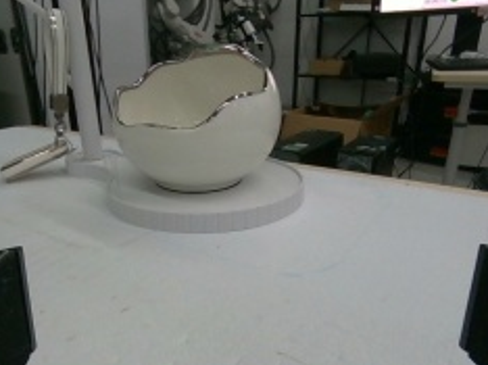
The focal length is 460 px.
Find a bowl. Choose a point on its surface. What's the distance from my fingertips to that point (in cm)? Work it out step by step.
Where the fingertips would meet: at (233, 272), depth ≈ 11.2 cm
Bowl: at (174, 149), depth ≈ 32.2 cm
Ahead = object depth - fingertip depth = 32.2 - 11.2 = 21.0 cm
Right of the fingertips ≈ -2.5 cm
Down from the fingertips ≈ -7.5 cm
Distance = √(ahead² + right² + down²) = √(21.0² + (-2.5)² + (-7.5)²) = 22.4 cm
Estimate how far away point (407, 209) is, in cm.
34.7
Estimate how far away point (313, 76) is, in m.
2.764
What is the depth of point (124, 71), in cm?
223.7
